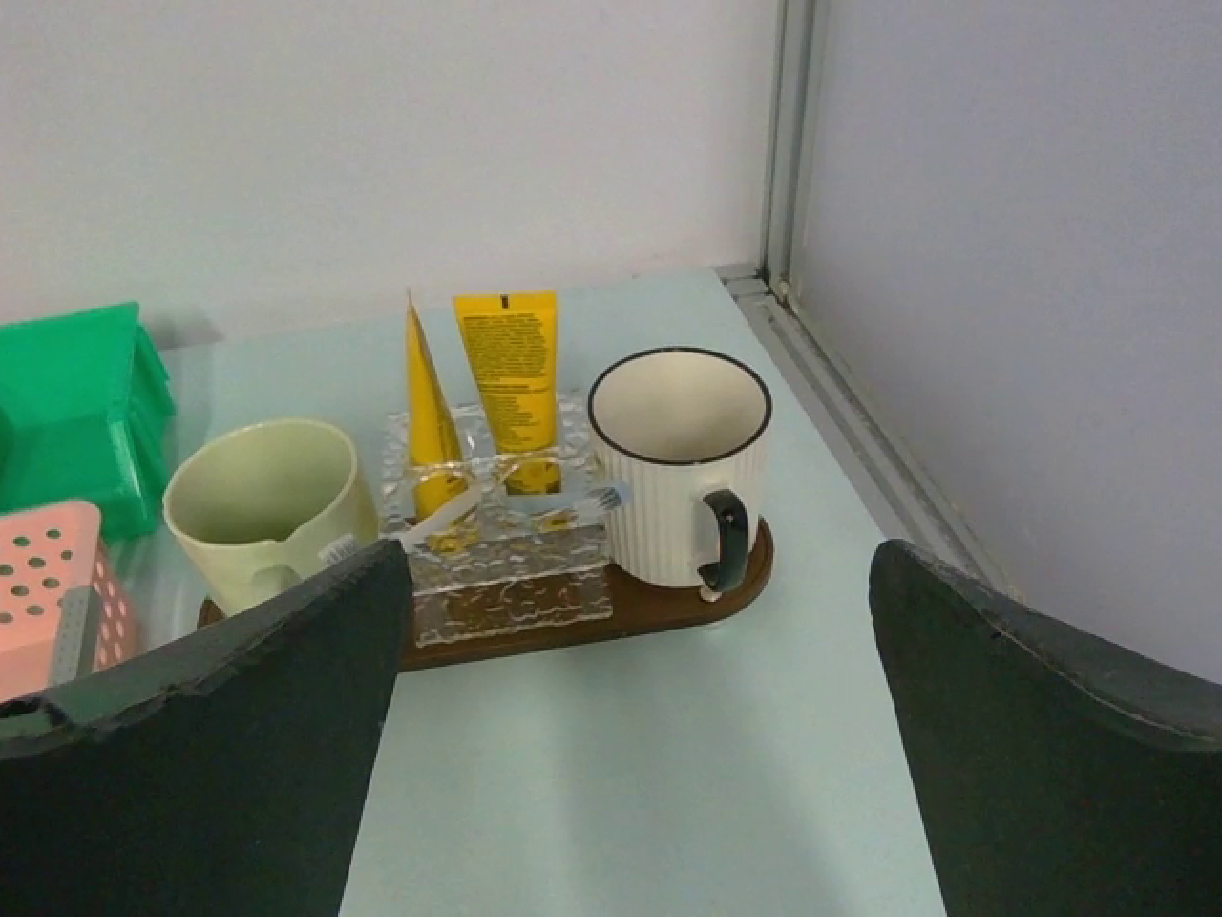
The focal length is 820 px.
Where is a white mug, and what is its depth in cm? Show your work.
Location: (680, 402)
Edges: (661, 586), (686, 348)
Apparent size = √((686 − 661)² + (586 − 348)²) = 239 px
Actual size ≈ 12.3 cm
Depth = focal length × actual size ÷ apparent size = 820 × 12.3 ÷ 239 = 42.2 cm
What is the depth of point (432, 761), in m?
0.387
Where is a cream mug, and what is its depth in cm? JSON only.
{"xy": [270, 505], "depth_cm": 41.8}
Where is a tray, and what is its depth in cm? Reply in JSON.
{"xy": [657, 610], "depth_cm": 43.0}
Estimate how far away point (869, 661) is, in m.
0.420
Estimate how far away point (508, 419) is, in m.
0.402
